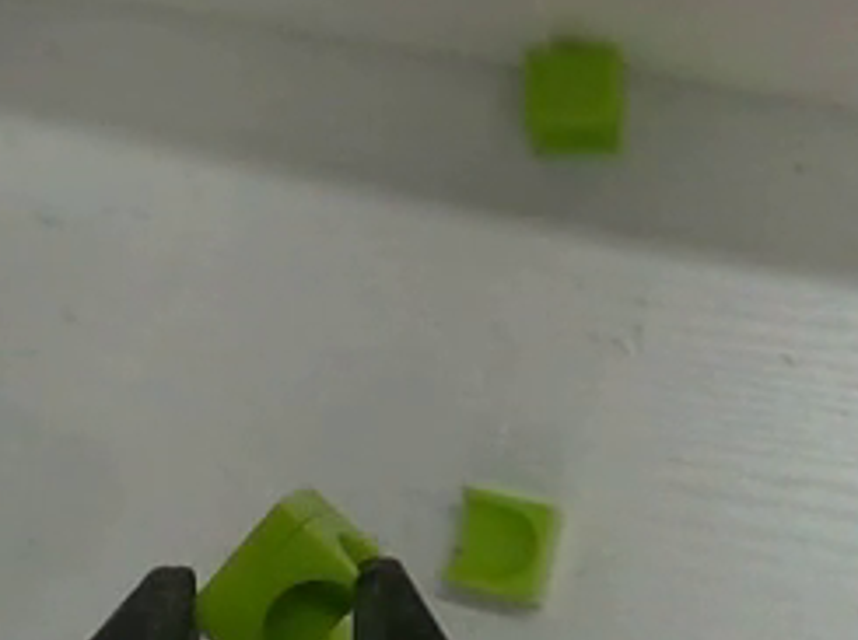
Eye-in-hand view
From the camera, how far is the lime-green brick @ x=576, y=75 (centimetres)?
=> 23.1 centimetres
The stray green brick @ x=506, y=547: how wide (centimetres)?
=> 1.6 centimetres
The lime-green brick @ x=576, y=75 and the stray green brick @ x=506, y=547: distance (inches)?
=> 3.1 inches
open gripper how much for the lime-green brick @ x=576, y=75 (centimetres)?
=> 1.6 centimetres
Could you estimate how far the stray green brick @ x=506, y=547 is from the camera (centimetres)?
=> 22.6 centimetres
